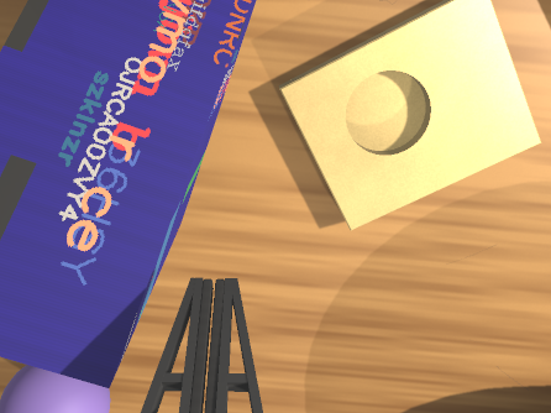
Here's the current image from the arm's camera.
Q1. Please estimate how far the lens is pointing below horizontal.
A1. 69 degrees

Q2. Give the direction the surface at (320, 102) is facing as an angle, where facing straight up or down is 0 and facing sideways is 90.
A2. 0 degrees

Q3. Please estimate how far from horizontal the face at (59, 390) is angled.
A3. 63 degrees

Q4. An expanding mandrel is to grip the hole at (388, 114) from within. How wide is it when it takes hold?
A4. 3 centimetres

